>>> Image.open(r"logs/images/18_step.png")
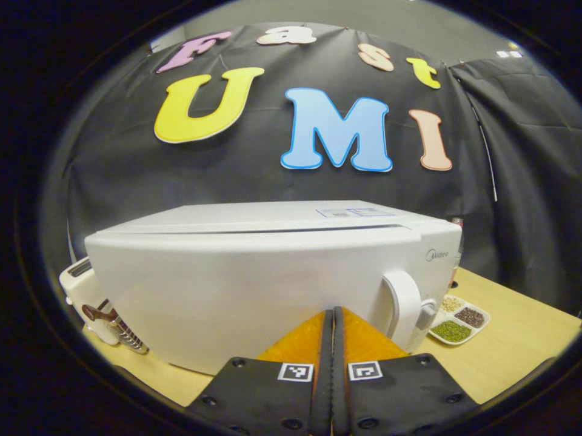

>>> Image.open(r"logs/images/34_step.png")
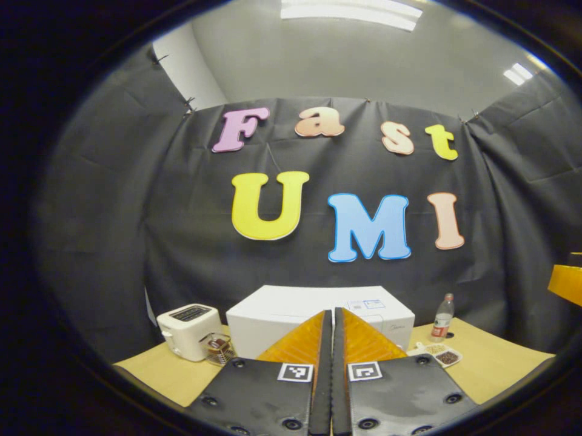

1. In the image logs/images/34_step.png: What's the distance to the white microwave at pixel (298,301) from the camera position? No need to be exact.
It's about 495 mm away.
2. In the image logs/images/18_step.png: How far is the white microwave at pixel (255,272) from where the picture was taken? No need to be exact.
Maybe 133 mm.
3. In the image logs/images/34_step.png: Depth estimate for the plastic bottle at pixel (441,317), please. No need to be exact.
Roughly 424 mm from the viewpoint.
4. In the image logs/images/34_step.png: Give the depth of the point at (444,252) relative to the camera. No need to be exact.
Roughly 667 mm.
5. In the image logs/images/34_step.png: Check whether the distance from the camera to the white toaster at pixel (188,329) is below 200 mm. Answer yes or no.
No.
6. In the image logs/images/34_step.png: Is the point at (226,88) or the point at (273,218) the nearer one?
The point at (273,218).
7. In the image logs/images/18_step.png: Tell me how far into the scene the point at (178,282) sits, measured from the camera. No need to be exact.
Looks like 132 mm.
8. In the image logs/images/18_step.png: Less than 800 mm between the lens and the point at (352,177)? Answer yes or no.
Yes.
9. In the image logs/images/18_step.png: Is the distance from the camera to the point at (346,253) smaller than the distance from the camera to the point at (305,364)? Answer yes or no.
No.
